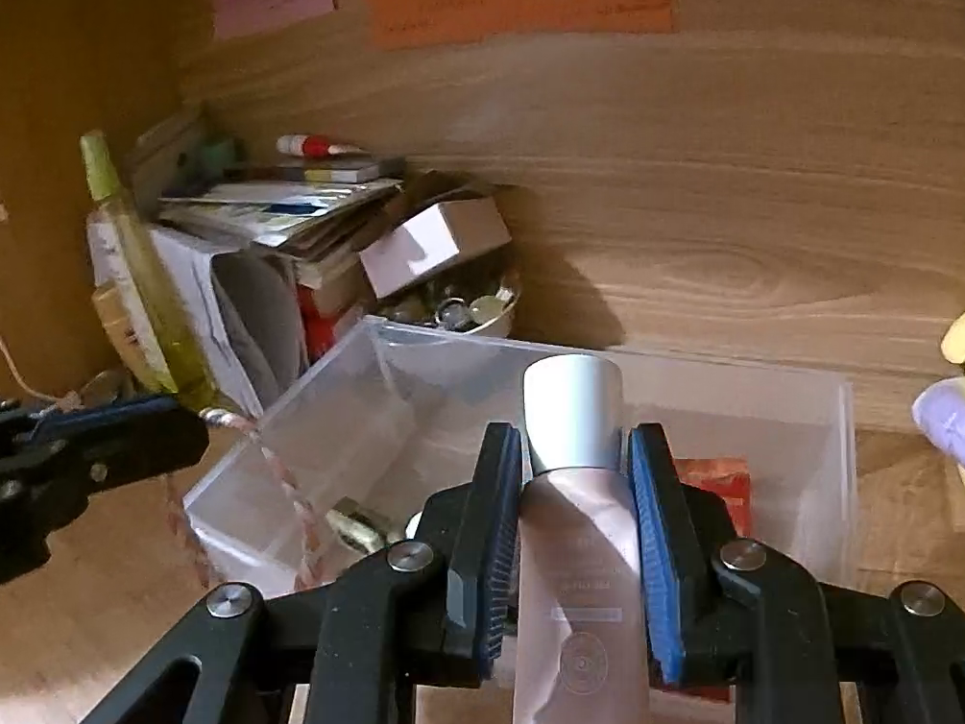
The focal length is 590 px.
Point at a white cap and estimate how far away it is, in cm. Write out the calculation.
Pixel: (569, 390)
Edge pixels: (524, 417), (622, 410)
Apparent span = sqrt((622 - 524)**2 + (417 - 410)**2) = 98 px
Real span ~ 2.0 cm
Depth = focal length * real span / apparent span = 590 * 2.0 / 98 = 12.0 cm
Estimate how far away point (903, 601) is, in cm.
6.4
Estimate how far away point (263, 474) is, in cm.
24.5
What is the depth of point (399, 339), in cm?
32.1
